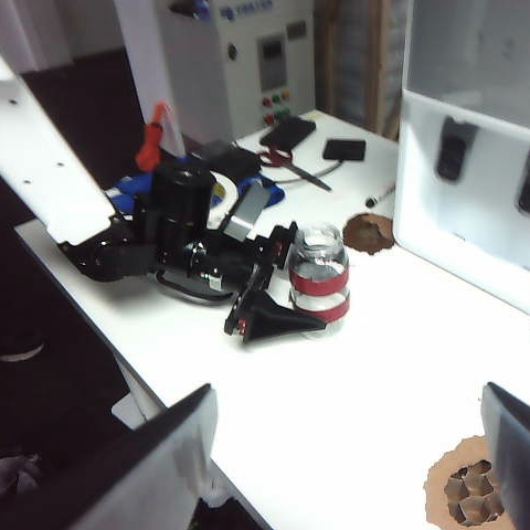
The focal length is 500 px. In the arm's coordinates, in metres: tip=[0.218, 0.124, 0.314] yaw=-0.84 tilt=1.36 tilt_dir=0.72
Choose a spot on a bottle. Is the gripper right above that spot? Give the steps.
Bottle: at (317, 276)
Going straight down, the gripper lands: below the image
Offset right in the image: about -0.013 m
Offset up in the image: about 0.315 m
Image right, in the arm's axes = (cos(yaw), sin(yaw)) = (cos(-0.84), sin(-0.84)) = (0.667, -0.745)
Image up, in the arm's axes = (-sin(yaw), cos(yaw)) = (0.745, 0.667)
Move = offset right * image right + offset up * image up = -0.013 * (0.667, -0.745) + 0.315 * (0.745, 0.667) = (0.226, 0.220) m
Target = tip + move = (0.218, 0.124) + (0.226, 0.220) = (0.444, 0.344) m
Length of the move = sqrt(0.226^2 + 0.220^2) = 0.315 m
Lined up (within 0.02 m)? 0.315 >= 0.02, so no
